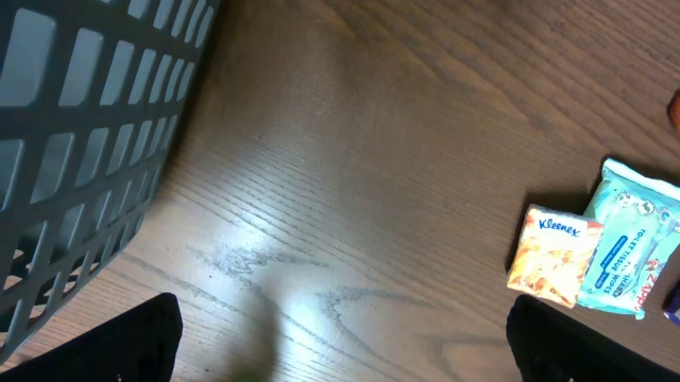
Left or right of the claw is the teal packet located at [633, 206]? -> right
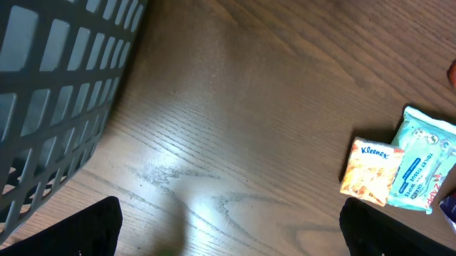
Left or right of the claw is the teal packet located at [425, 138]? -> right
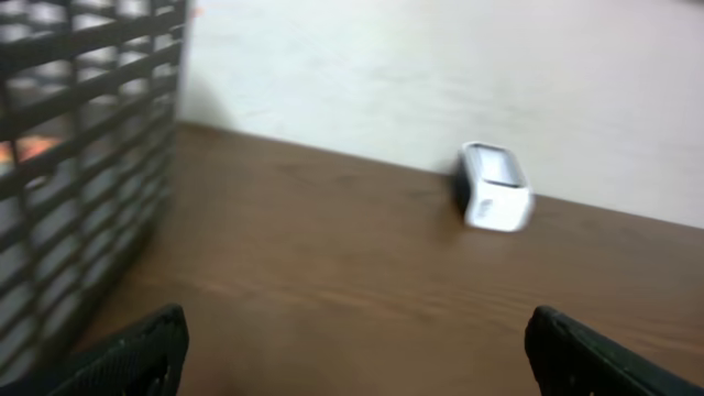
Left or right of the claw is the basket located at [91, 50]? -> left
